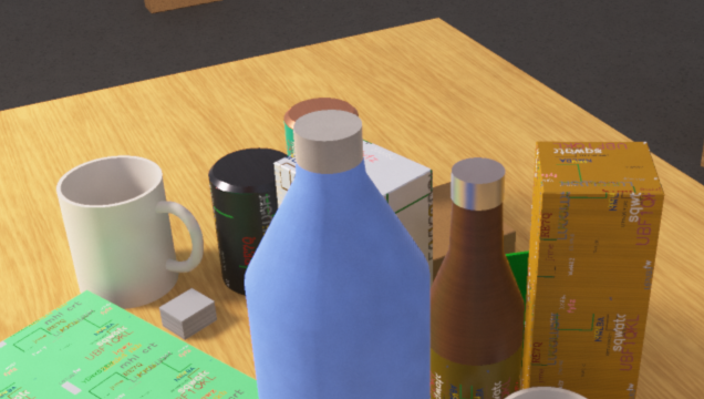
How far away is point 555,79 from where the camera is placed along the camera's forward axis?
9.299 feet

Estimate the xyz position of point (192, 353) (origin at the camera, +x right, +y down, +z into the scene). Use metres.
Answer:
(-0.123, 0.118, 0.764)

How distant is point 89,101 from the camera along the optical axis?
1210 mm

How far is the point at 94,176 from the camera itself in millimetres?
866

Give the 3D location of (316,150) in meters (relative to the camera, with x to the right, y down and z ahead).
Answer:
(-0.015, -0.021, 0.422)

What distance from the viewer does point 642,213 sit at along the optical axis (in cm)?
57.5

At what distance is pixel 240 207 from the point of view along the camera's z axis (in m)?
0.80

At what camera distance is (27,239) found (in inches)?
37.25

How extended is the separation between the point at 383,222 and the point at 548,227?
0.576ft

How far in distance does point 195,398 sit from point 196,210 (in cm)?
29.5

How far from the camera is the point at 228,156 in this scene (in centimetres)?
83.8

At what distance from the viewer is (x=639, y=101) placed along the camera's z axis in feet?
8.82

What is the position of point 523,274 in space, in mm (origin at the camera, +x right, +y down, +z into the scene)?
(143, 62, 825)

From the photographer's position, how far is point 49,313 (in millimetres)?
816
